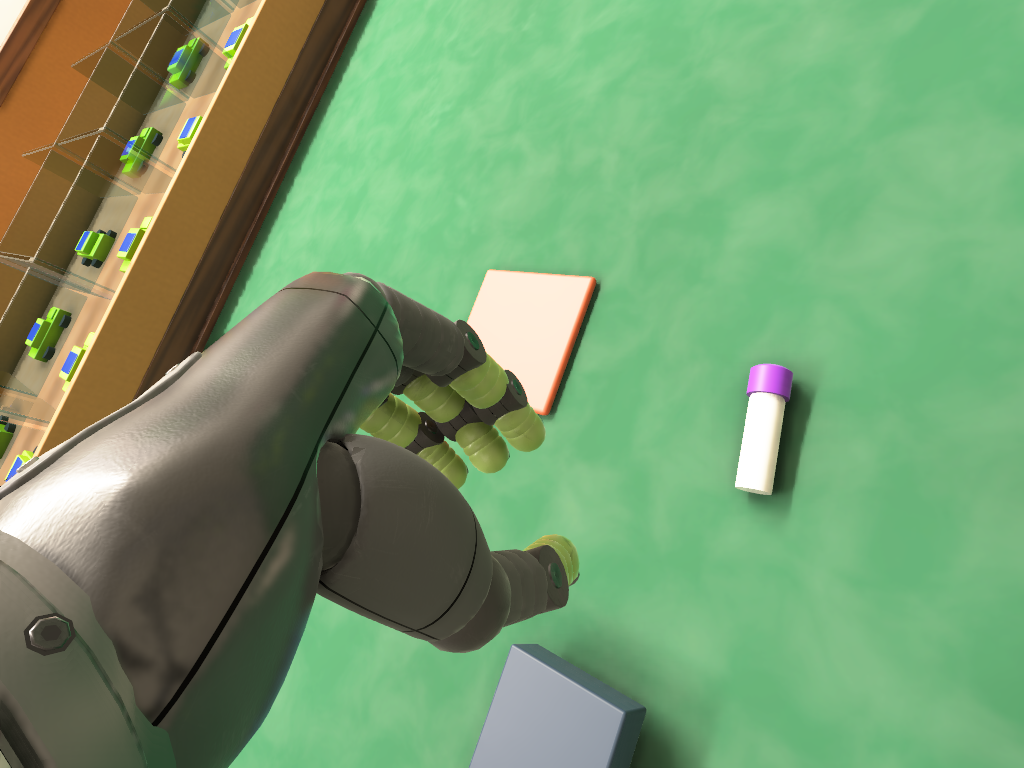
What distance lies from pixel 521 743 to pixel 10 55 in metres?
1.382

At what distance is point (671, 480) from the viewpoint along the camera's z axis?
380mm

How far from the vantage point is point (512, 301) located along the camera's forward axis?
504mm

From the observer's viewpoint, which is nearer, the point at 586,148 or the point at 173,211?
the point at 586,148

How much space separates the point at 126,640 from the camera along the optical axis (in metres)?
0.062

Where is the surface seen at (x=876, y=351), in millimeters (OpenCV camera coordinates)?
(210, -19, 337)

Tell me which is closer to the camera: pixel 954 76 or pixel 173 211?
pixel 954 76

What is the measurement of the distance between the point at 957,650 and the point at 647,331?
0.249 meters

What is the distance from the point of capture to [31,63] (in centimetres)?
106.3

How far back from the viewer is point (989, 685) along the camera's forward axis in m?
0.264

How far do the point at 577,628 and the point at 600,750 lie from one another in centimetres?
8.3

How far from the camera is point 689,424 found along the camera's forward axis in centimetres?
38.6

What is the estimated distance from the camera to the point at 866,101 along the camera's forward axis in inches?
15.46

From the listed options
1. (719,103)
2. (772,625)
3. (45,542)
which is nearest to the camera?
(45,542)

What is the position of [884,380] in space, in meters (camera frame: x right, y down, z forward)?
(0.210, -0.002, 0.330)

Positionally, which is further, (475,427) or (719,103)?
(719,103)

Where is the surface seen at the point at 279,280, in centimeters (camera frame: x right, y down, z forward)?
(-30.5, -13.6, 76.8)

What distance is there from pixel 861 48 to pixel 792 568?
1.172 feet

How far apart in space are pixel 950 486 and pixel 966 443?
0.024 meters

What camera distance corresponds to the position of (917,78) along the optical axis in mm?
378

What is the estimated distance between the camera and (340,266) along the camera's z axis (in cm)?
69.5

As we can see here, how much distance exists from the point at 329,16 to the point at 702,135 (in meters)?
0.702

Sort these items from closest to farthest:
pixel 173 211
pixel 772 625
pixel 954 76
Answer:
pixel 772 625 < pixel 954 76 < pixel 173 211
